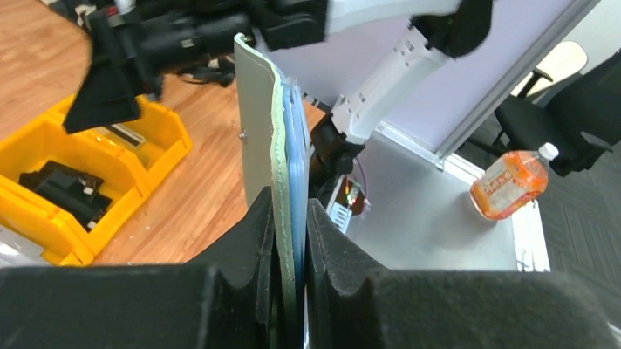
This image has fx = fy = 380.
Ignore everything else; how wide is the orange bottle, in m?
0.105 m.
